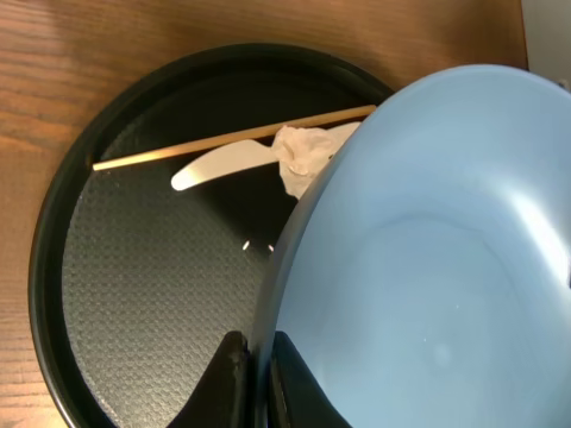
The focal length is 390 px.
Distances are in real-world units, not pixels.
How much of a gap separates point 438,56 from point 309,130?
189mm

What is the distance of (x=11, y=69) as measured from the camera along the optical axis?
0.25m

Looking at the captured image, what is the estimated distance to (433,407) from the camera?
14.5cm

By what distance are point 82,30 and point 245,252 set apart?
20.6 centimetres

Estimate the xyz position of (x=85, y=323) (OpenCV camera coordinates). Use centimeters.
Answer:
(-13.8, 7.6, 25.5)

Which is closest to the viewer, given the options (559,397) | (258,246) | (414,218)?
(414,218)

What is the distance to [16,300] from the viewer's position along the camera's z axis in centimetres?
24.4

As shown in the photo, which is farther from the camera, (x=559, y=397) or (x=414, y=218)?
(x=559, y=397)

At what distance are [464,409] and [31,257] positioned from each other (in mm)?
249

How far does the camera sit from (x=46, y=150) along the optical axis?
25.9 cm

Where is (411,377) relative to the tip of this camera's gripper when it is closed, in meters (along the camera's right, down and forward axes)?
(0.053, 0.025, 0.047)

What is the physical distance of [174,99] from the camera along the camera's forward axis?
0.29m

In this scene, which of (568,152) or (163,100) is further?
(163,100)

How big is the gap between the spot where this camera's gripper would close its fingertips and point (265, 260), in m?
0.21

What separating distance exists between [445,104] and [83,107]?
24.6 centimetres

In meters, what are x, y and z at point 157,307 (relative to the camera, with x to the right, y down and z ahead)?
(-0.093, 0.068, 0.275)

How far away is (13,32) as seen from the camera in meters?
0.26

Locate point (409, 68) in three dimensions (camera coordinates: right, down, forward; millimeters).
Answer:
(120, -141, 383)

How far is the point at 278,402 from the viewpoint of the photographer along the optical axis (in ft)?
0.21

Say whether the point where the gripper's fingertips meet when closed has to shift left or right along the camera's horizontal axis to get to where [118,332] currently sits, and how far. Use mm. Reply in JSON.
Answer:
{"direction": "left", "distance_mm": 110}

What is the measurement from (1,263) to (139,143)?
0.12 meters

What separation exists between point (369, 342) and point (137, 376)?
19.9cm

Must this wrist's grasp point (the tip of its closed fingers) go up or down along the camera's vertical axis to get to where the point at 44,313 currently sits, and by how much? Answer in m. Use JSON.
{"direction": "down", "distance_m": 0.030}

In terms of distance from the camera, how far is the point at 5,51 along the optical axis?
0.832 ft

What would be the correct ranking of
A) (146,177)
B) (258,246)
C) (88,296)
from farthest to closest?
(258,246), (146,177), (88,296)

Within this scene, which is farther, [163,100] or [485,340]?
[163,100]

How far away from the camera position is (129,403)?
0.859 feet
